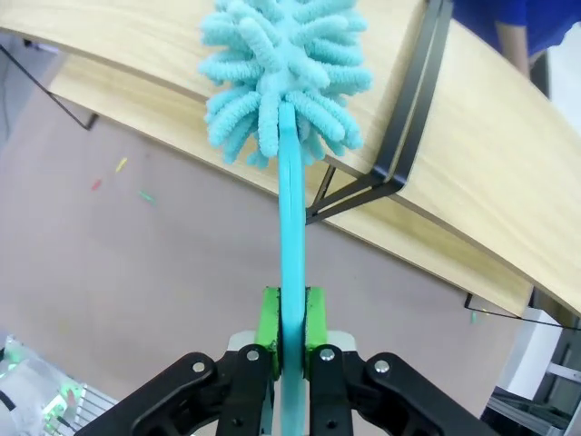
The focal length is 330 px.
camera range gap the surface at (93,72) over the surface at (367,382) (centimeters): 26.7
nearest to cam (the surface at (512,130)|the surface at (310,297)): surface at (310,297)
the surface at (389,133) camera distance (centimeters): 20.2
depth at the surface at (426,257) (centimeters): 41.1
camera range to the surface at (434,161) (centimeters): 22.2
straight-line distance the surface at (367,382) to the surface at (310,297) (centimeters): 4.4
